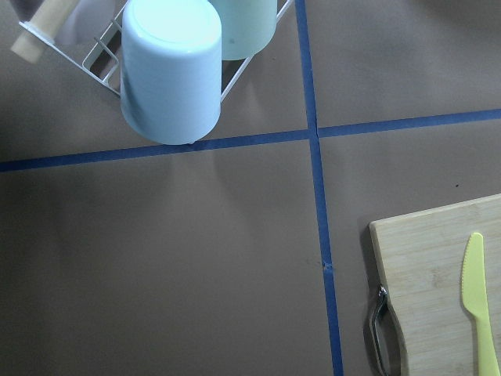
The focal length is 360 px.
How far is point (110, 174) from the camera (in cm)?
36.5
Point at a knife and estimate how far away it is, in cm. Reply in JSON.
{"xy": [473, 291], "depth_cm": 34.8}
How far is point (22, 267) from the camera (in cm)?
36.4
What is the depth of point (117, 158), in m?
0.365
